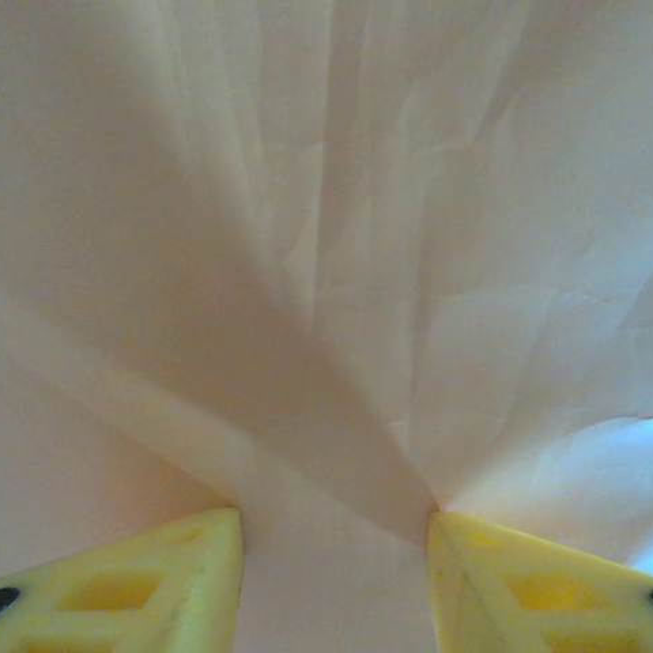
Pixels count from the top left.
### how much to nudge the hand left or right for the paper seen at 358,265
right: 0.003 meters

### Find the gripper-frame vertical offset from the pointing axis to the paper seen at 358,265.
up: 0.051 meters

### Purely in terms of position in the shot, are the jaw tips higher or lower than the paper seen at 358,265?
lower

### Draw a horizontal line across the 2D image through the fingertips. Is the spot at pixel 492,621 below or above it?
below

